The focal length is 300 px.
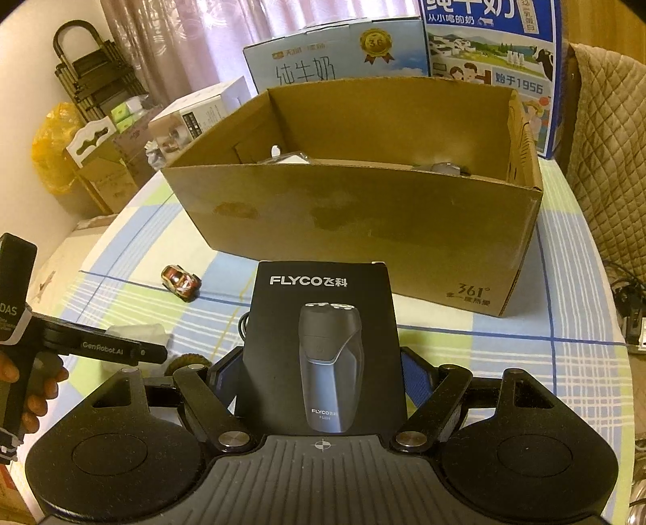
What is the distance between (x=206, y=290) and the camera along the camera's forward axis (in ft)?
1.047

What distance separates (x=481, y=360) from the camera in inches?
8.01

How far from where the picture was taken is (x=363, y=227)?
0.210 m

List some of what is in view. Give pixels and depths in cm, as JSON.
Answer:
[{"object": "open cardboard box", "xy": [363, 218], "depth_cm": 20.2}, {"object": "black FLYCO shaver box", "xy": [320, 343], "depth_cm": 12.0}]

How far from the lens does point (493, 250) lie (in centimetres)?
17.0

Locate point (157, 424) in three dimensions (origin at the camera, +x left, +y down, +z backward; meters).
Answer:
(0.038, 0.033, -0.056)

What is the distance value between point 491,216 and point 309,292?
112mm

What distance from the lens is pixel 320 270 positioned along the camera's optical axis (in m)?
0.149

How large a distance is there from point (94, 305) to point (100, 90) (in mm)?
1688

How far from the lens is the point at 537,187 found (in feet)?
0.416

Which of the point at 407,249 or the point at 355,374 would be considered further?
the point at 407,249

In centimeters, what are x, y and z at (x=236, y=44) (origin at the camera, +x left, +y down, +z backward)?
(41.8, -114.3, -109.7)

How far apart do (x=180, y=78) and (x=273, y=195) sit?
168.4 cm

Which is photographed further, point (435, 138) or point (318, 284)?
point (435, 138)

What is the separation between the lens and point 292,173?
0.642 ft

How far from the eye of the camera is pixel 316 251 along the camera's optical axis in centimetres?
26.1

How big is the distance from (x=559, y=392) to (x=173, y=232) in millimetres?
502

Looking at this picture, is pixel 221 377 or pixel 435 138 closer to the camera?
pixel 221 377
